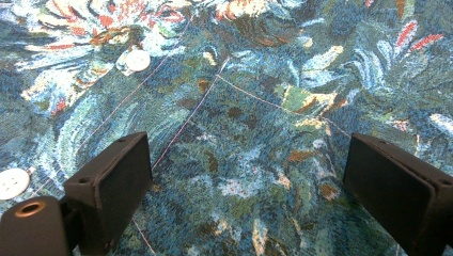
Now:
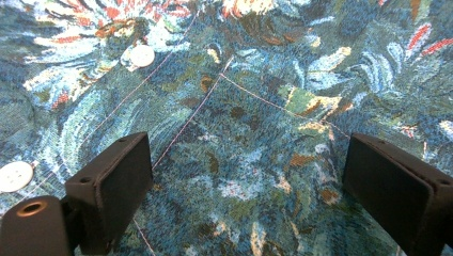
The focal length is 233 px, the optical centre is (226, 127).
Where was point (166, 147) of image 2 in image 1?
moved
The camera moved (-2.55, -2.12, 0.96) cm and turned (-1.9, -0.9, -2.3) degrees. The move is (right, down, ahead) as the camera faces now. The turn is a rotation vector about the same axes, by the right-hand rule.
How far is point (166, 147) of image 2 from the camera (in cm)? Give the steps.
Match in image 1: it moved, so can't triangulate
Estimated depth ≈ 10.4 cm
